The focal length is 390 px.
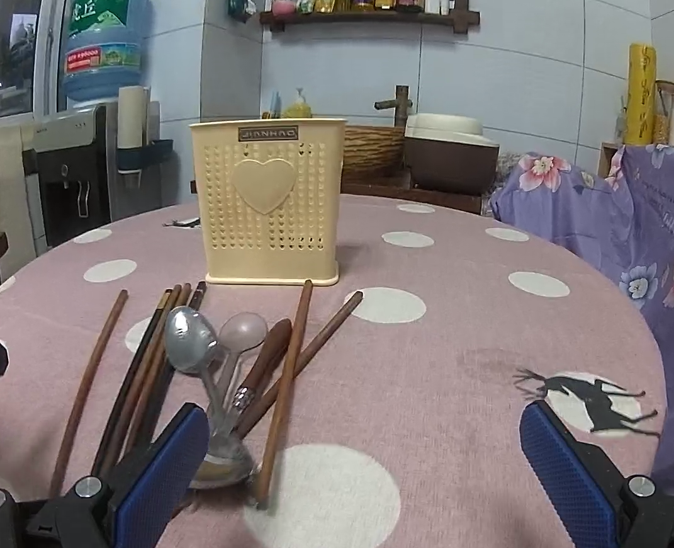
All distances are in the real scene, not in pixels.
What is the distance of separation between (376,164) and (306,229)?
27.75 inches

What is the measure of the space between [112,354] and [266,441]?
150 millimetres

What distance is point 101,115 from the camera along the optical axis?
814 millimetres

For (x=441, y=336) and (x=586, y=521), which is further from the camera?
(x=441, y=336)

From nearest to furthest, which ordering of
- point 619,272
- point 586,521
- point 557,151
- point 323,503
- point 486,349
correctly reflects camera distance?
point 586,521
point 323,503
point 486,349
point 619,272
point 557,151

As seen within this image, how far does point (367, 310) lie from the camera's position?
0.324 m

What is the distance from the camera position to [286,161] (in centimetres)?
32.3

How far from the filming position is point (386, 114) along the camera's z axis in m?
1.283

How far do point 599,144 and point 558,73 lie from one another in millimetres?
297

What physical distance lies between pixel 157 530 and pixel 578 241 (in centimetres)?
91.1

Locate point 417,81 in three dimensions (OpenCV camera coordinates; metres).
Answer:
(0.269, -0.674, 1.212)

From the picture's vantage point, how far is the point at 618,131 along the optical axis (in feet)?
3.418

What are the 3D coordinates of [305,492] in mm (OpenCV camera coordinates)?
(-16, 98, 155)

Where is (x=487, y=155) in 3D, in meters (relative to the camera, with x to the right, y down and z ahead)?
(0.345, -0.280, 0.824)

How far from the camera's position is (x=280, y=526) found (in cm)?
13.7

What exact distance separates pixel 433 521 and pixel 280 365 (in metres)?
0.143

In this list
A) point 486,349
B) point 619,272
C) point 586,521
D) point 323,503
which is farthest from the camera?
point 619,272

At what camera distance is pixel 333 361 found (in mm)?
256

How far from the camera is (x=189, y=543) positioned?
0.124 m

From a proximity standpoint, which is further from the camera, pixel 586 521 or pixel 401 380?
pixel 401 380

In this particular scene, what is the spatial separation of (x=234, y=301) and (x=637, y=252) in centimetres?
97.7

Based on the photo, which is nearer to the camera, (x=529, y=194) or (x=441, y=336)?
(x=441, y=336)

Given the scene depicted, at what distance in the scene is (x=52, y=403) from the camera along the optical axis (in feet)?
0.633
